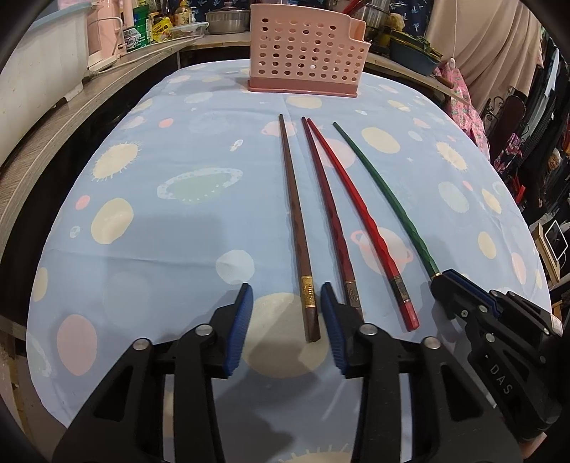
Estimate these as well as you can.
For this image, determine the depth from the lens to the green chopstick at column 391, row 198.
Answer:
approximately 18.0 cm
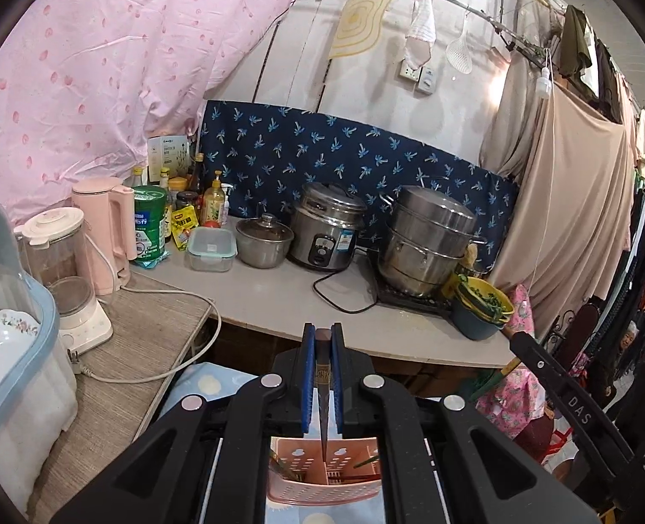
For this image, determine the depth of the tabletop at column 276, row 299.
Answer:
approximately 69.3 cm
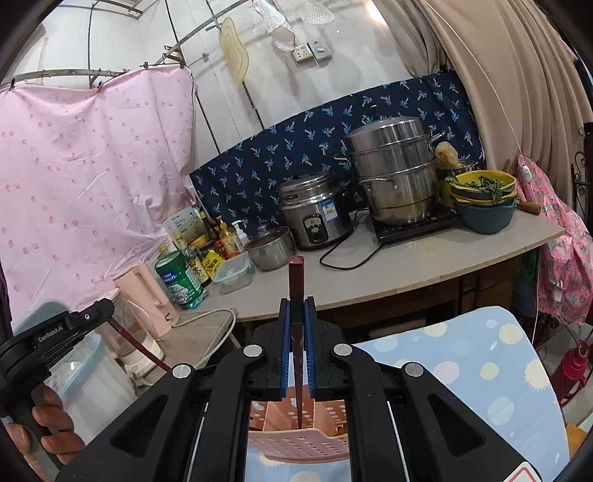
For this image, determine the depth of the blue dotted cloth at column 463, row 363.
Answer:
approximately 27.9 cm
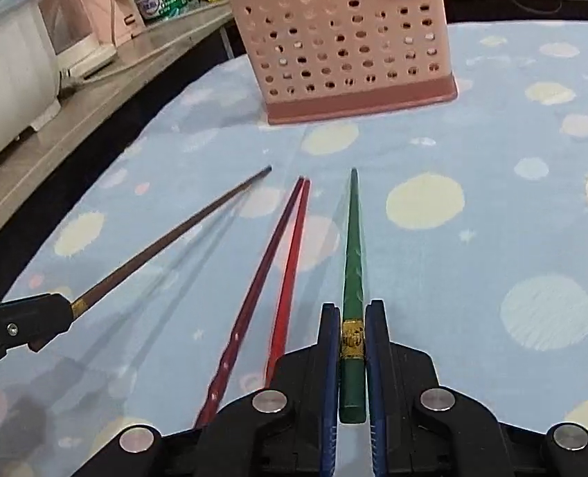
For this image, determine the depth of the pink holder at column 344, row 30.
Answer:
approximately 33.1 cm
